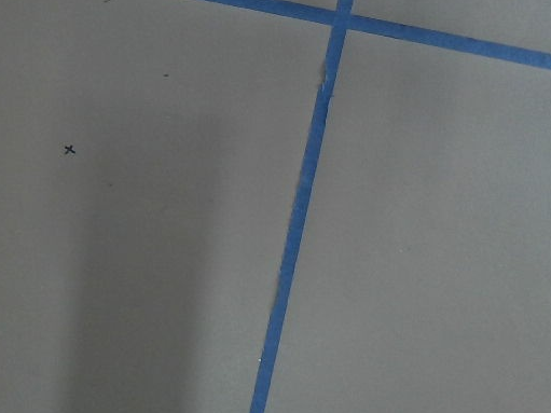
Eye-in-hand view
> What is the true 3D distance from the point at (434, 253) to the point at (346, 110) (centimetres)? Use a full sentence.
A straight line from the point at (434, 253) to the point at (346, 110) would be 11.7 cm long.
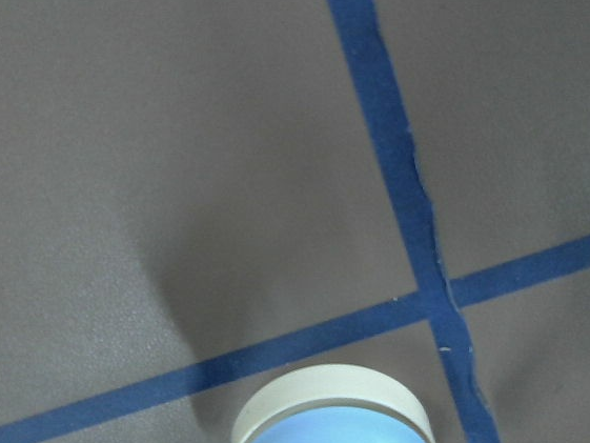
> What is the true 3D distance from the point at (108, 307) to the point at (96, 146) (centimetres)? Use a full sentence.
A straight line from the point at (108, 307) to the point at (96, 146) would be 5.0 cm long.
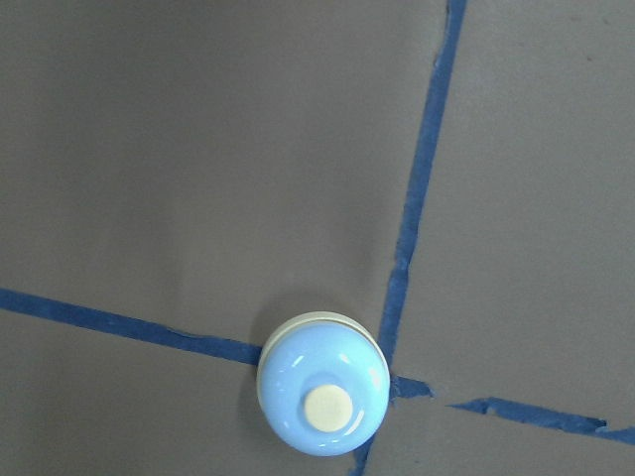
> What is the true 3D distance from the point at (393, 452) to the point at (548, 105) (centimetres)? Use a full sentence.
A straight line from the point at (393, 452) to the point at (548, 105) would be 19.5 cm long.
